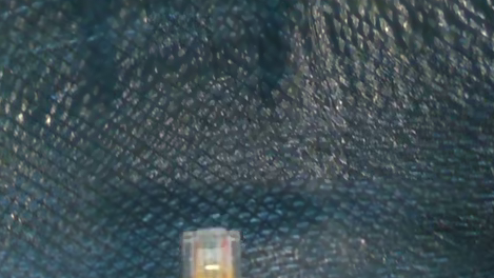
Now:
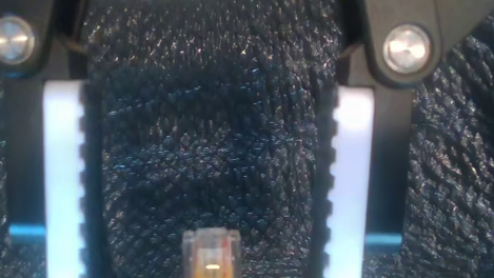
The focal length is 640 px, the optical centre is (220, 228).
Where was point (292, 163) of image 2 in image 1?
[310, 20]
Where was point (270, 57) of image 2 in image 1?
out of view
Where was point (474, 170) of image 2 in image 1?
out of view
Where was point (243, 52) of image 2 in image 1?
out of view
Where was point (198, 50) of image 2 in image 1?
out of view
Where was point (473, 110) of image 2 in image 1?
out of view
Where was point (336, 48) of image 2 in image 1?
out of view
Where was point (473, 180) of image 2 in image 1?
out of view
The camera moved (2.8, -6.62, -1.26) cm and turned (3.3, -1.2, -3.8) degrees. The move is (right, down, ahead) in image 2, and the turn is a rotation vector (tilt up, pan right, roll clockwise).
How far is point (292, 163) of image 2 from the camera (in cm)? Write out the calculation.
Same point in image 1: (310, 20)
Lens distortion: small
With the camera's turn undone = (310, 20) rotated by (-3.3, 1.2, 3.8) degrees = (334, 66)
Parallax in y = 66 − 163 = -97 px
Pixels from centre = 66 − 228 = -162 px
Depth = (focal length × move down − pixels from centre × move ahead) / parallax = (640 × (-6.62) − (-162) × (-1.26)) / (-97) = (-4236.8 − 204.12) / (-97) = -4440.92 / (-97) = 45.8 cm
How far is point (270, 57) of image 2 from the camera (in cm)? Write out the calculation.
Same point in image 1: out of view, so can't triangulate
Depth ≈ 46.9 cm
